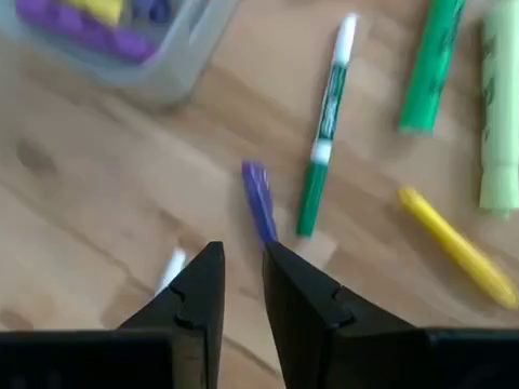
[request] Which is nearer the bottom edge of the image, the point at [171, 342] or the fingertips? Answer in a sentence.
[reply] The point at [171, 342] is nearer the bottom of the image than the fingertips.
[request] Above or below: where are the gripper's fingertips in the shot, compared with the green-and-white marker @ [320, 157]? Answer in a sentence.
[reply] The gripper's fingertips appear below the green-and-white marker @ [320, 157] in the shot.
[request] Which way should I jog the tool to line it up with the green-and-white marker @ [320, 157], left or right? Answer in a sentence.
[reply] Relative to the end effector, the green-and-white marker @ [320, 157] falls on the right.
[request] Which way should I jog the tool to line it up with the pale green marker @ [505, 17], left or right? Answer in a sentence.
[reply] Relative to the end effector, the pale green marker @ [505, 17] falls on the right.
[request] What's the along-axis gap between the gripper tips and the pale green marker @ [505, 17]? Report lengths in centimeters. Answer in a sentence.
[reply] Projected onto the approach axis, the distance from the fingertips to the pale green marker @ [505, 17] comes to 12.4 cm.
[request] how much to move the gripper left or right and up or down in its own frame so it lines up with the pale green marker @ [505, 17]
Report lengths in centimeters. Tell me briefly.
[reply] You'd move 15.3 cm right and 8.1 cm up.
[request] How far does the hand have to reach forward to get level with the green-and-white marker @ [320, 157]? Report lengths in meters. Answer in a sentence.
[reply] Looking down the gripper's axis, the fingertips are behind the green-and-white marker @ [320, 157] by 0.111 m.
